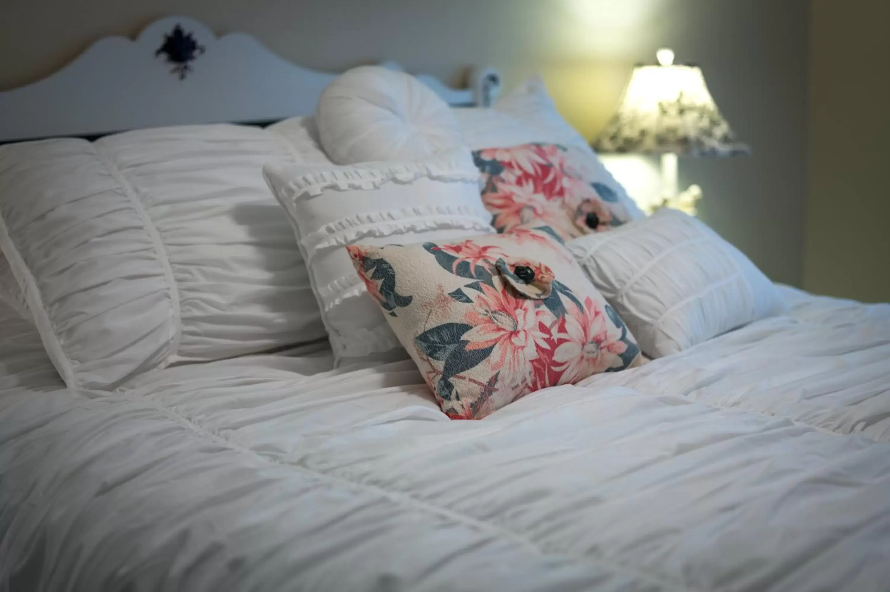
the table lamp z-depth (feet): 12
depth of the round white pillow at pixel (384, 118) (feet): 9
the spot at (2, 3) vs the spot at (305, 93) farther: spot at (305, 93)
camera depth of the ruffled white pillow at pixel (375, 224) (feet): 8
the round white pillow at pixel (384, 118) to the floral throw pillow at pixel (494, 316) straight line (feet): 2
Distance (the spot at (305, 93), the table lamp at pixel (668, 124)) (feet): 3
